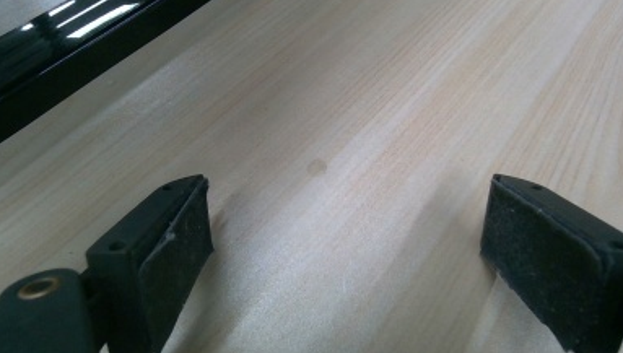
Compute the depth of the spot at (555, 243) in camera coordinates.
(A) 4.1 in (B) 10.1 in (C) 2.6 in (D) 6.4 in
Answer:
(C)
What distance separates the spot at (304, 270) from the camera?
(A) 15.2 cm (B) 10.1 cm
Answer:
(B)
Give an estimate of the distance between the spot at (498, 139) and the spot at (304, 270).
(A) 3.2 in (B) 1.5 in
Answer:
(A)
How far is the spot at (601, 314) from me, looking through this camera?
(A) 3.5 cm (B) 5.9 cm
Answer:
(B)
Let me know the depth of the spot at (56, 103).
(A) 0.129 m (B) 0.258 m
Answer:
(A)
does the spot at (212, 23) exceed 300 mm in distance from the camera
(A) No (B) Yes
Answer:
(A)
